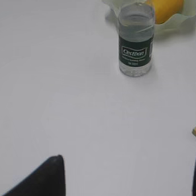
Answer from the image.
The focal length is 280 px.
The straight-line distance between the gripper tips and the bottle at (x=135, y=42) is 0.33 meters.
